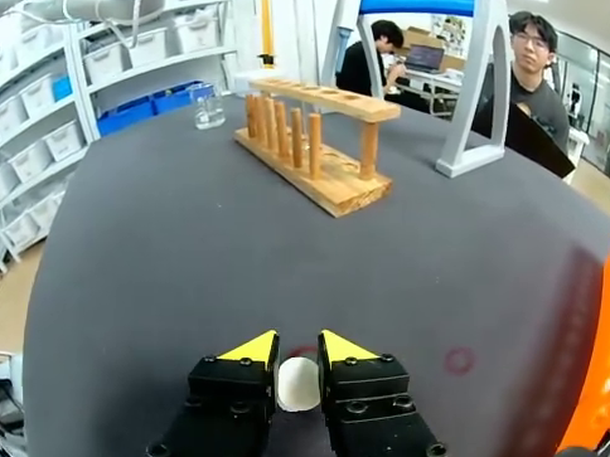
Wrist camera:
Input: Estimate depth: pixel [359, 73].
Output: 58.1 inches.
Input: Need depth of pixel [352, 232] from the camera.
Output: 8.1 inches.
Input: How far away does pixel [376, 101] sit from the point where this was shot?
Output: 7.8 inches.
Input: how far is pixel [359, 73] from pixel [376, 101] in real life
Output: 62.3 inches.
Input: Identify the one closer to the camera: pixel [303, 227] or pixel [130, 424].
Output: Pixel [130, 424].
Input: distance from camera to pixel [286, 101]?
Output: 22.5 inches.
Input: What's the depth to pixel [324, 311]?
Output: 5.9 inches.
